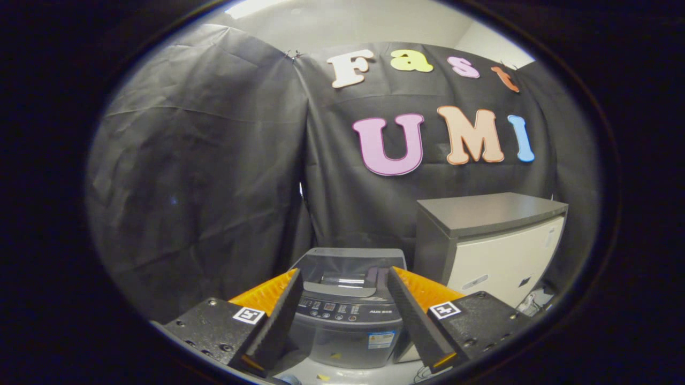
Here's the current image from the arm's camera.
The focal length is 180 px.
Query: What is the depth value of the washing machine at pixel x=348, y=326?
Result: Approximately 277 millimetres.
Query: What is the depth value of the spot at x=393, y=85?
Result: Approximately 588 millimetres.
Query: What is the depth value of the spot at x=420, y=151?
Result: Approximately 599 millimetres.
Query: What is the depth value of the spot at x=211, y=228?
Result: Approximately 322 millimetres.
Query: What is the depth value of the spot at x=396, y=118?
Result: Approximately 607 millimetres.
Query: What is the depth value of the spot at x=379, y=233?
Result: Approximately 666 millimetres.
